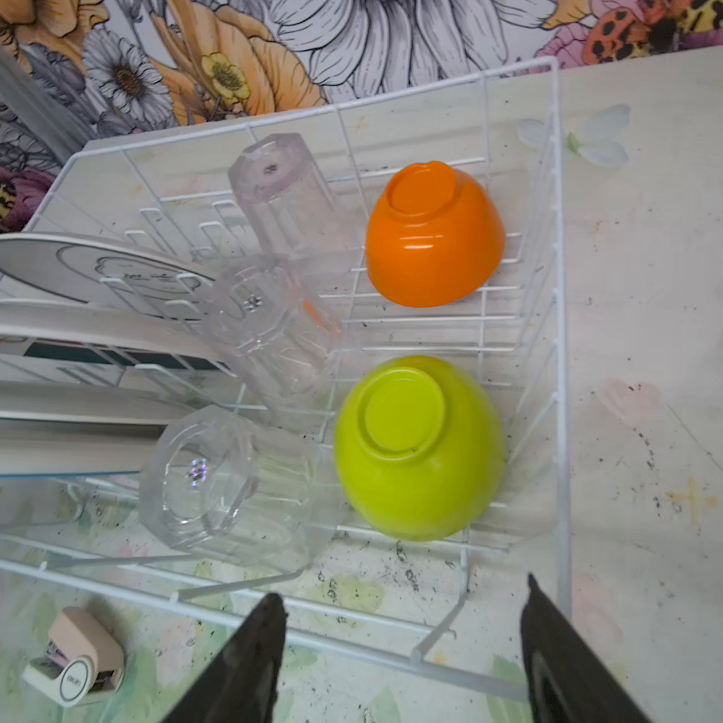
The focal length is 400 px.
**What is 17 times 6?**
102

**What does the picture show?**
A white wire dish rack holds plates, clear glasses and two upturned bowls, one orange and one lime green, on a floral-patterned surface.

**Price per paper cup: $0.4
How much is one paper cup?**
$0.4

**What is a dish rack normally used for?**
It holds washed dishes while they drain and dry.

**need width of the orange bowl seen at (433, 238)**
100 mm

